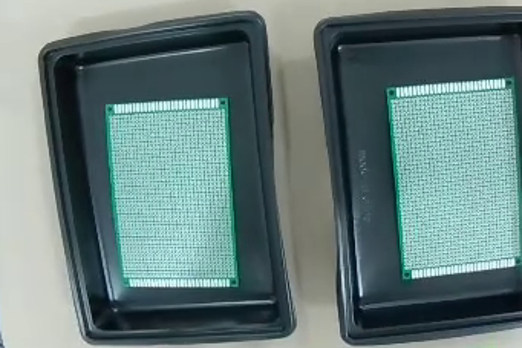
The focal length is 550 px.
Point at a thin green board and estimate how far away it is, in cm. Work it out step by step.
Pixel: (169, 147)
Opposite edges: (166, 102), (177, 287)
Span in pixels = sqrt((177 - 166)^2 + (287 - 102)^2) = 185 px
True span: about 11.8 cm
Distance = focal length * true span / span in pixels = 550 * 11.8 / 185 = 35.1 cm
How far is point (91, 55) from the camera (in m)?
0.308
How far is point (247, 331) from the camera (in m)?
0.327
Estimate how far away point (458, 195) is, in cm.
33.2
